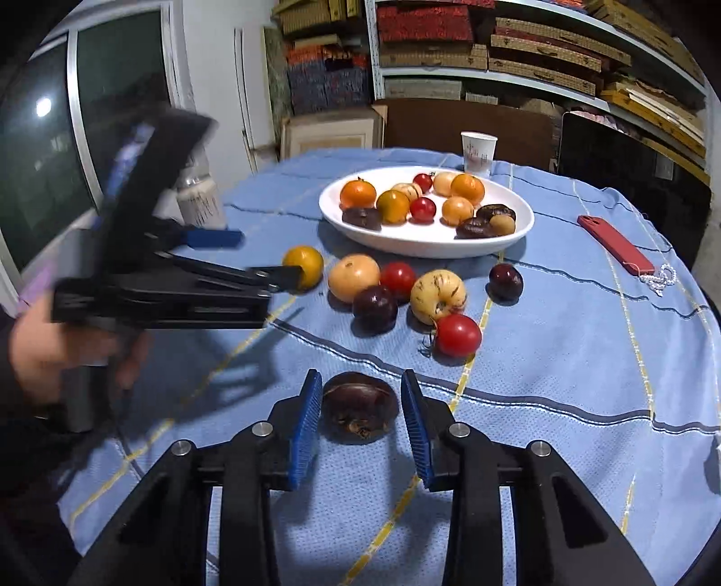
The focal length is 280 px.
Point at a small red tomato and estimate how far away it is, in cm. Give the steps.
Location: (456, 332)
Opposite edges: (457, 357), (460, 314)
Size in pixels = √((460 - 457)² + (357 - 314)²) = 43 px
Real size ≈ 2.7 cm
Distance = focal length × real size / size in pixels = 280 × 2.7 / 43 = 17.6 cm
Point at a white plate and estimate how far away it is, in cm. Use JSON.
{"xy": [434, 240], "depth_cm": 21.1}
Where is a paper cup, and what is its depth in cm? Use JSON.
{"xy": [479, 147], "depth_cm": 41.9}
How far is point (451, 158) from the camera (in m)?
0.554
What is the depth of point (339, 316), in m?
0.216
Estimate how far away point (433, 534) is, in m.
0.098
